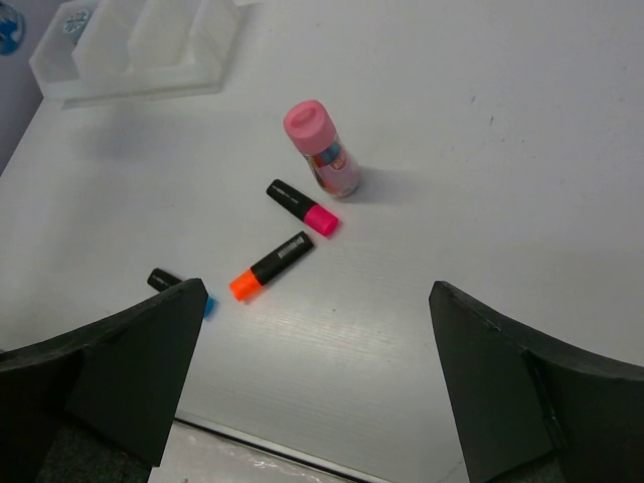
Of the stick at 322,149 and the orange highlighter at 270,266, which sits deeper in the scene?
the orange highlighter
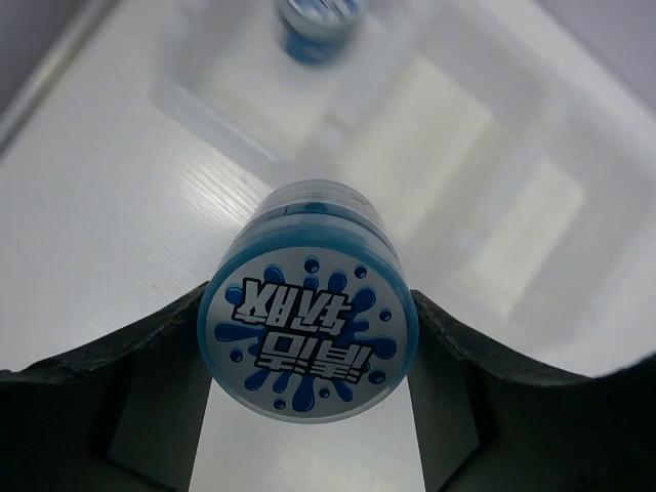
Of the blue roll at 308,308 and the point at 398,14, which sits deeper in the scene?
the point at 398,14
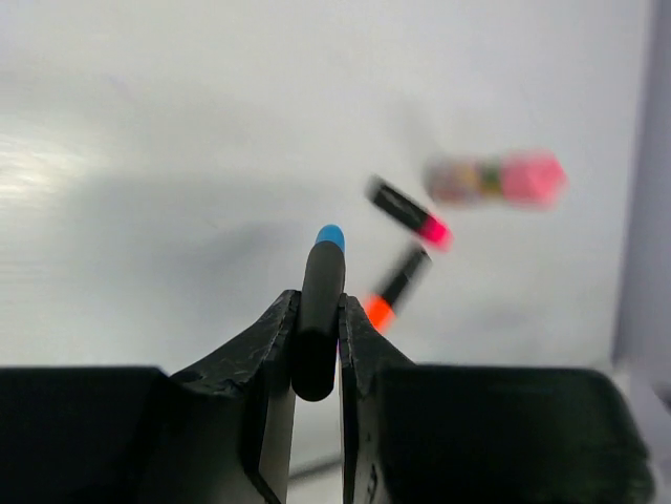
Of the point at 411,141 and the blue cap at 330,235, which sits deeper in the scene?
the point at 411,141
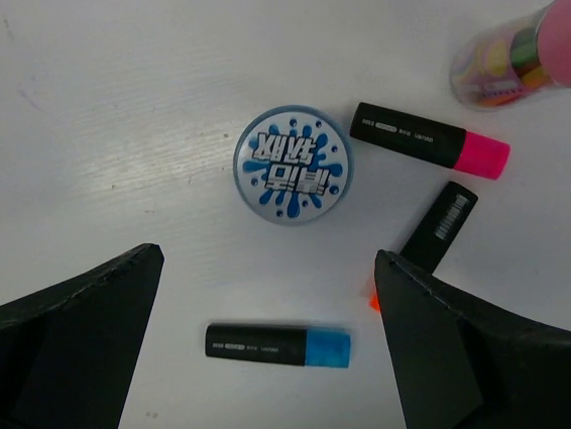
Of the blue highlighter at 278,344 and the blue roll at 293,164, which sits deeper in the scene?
the blue highlighter
